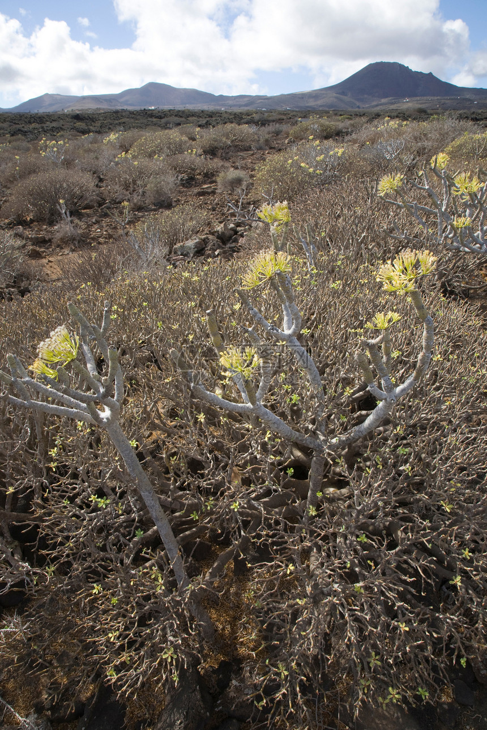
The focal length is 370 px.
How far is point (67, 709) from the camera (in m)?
2.111
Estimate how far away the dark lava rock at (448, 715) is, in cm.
197.1
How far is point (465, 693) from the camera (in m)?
2.020
